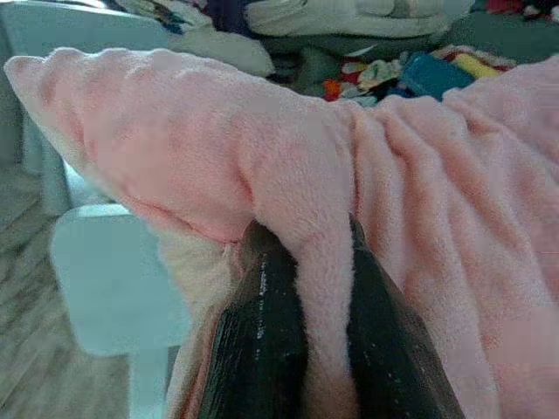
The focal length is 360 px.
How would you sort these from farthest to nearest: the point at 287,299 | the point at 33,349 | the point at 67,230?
1. the point at 33,349
2. the point at 67,230
3. the point at 287,299

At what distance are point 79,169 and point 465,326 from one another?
0.129m

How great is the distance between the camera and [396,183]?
11.0 centimetres

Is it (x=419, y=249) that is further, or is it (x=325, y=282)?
(x=419, y=249)

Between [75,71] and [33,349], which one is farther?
[33,349]

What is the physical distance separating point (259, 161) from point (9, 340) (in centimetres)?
104.0

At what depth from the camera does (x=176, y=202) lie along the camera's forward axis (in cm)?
10.5

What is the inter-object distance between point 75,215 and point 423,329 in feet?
1.147

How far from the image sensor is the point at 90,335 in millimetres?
388

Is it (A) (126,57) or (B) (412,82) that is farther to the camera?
(B) (412,82)

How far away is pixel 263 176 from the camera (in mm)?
74

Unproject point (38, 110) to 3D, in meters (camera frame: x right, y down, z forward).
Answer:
(-0.088, -0.035, 0.127)

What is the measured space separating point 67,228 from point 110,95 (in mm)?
269

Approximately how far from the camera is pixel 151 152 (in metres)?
0.101

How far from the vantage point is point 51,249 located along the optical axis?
334 mm

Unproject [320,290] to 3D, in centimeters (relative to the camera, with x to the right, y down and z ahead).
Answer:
(0.6, 1.4, 6.0)

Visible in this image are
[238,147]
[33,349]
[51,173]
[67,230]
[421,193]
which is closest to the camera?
[238,147]

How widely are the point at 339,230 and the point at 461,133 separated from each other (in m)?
0.093

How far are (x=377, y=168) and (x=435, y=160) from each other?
2.1cm

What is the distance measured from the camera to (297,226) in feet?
0.215

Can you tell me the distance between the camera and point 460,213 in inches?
4.27

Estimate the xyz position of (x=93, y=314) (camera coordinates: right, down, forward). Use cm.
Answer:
(-20.3, 11.3, 37.8)

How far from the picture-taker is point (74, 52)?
129 millimetres
